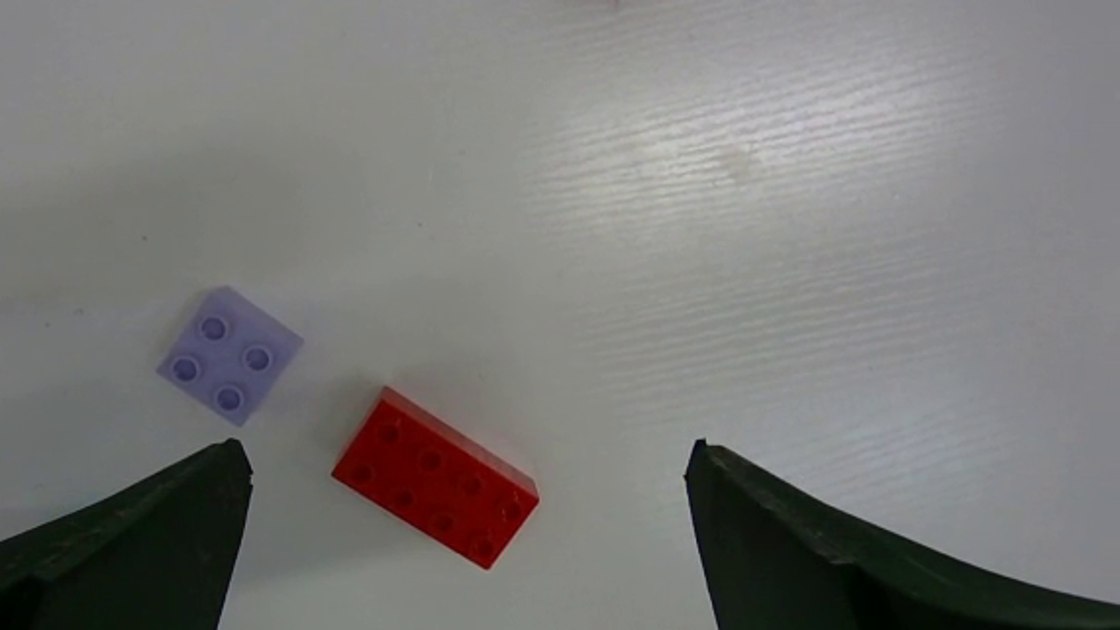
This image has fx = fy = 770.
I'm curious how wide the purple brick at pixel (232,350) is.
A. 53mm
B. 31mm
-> B
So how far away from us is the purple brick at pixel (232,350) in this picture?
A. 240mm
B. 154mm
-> A
